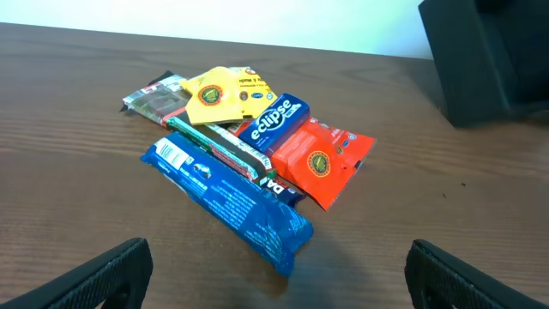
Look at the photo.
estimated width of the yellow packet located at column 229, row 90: 4 in
